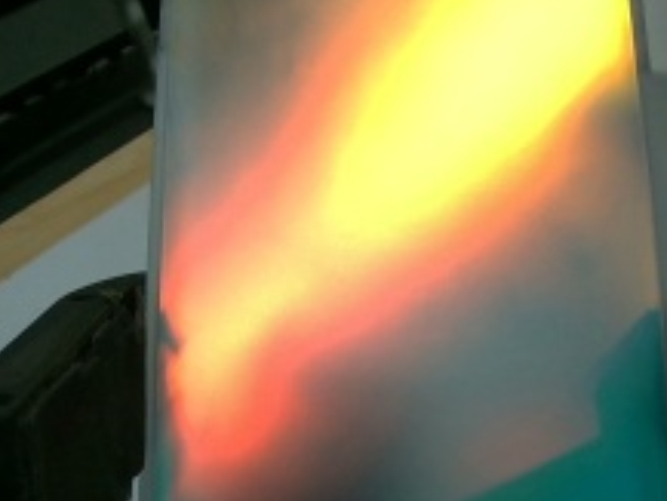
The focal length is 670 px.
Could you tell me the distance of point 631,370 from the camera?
0.080 metres

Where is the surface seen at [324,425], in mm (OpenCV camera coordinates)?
(-1, 21, 80)

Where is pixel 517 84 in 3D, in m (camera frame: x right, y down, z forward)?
(0.024, -0.021, 0.087)

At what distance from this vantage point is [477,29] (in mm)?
89

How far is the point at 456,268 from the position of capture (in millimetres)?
83

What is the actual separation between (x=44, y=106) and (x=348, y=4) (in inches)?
88.26

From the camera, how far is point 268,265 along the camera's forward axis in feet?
0.274

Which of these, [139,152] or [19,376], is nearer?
[19,376]

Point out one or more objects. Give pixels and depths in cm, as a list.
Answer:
- held case [413, 315]: 8.2 cm

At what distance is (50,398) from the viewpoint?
0.216ft

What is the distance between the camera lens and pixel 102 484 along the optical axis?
76 millimetres

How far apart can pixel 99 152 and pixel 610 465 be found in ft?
6.213

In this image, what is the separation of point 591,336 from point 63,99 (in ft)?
7.429

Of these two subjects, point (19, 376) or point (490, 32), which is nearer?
point (19, 376)

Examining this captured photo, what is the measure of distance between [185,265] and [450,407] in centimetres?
3.7

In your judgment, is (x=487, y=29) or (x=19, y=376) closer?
(x=19, y=376)

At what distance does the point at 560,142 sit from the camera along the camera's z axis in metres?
0.085

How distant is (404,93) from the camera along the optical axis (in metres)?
0.087
